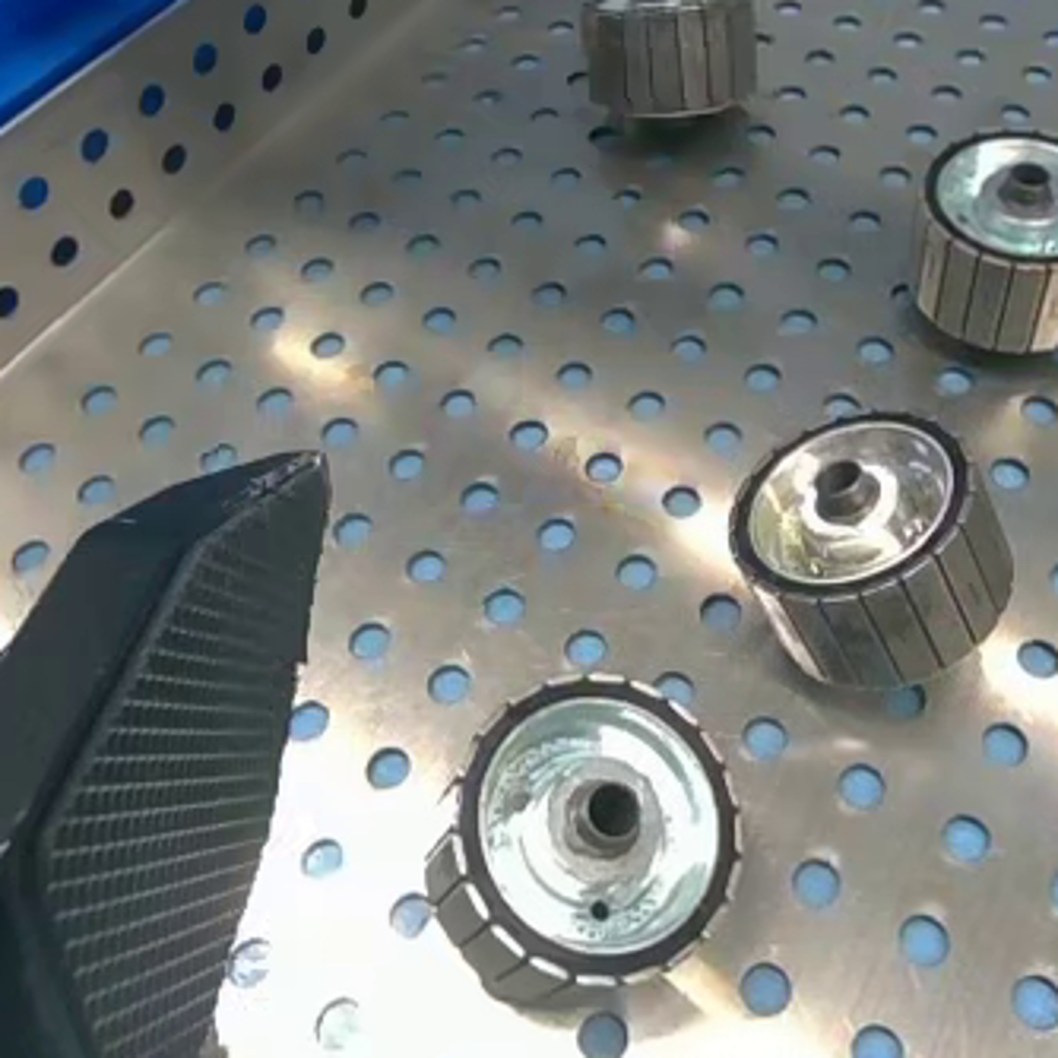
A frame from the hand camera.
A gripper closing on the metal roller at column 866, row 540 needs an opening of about 36 millimetres.
